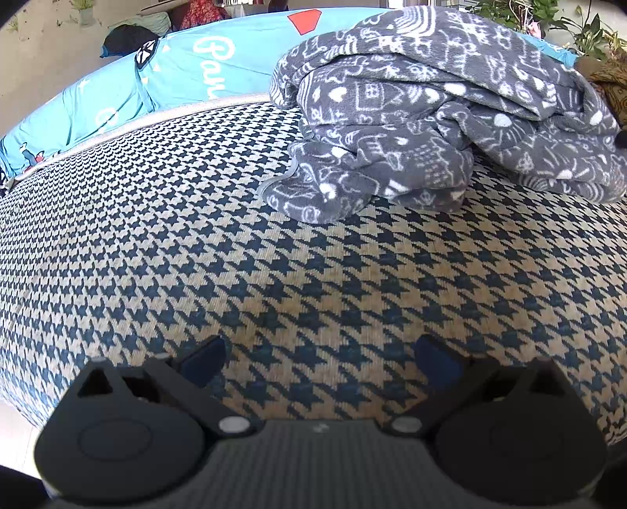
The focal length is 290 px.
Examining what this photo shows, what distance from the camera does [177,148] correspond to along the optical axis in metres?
0.35

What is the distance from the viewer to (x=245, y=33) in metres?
0.39

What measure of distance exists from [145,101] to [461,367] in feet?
2.14

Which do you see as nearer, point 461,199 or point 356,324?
point 356,324

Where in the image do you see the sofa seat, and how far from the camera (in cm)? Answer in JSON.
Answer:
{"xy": [274, 274], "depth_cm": 19.6}

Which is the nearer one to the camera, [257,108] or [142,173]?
[142,173]

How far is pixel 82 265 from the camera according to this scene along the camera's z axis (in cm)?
22.6

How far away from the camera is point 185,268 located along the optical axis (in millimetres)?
208

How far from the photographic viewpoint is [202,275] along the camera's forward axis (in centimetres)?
20.0

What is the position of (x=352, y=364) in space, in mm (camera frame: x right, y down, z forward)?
(17, 51, 151)

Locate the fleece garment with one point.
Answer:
(431,118)

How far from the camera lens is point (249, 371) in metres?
0.15

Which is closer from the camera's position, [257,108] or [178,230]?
[178,230]

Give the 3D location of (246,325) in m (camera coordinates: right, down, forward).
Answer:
(-0.044, 0.033, 0.171)

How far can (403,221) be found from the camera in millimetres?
218

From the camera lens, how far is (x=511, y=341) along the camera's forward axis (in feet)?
0.47

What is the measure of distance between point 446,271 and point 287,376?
12.1 cm

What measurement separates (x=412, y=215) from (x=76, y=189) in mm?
499
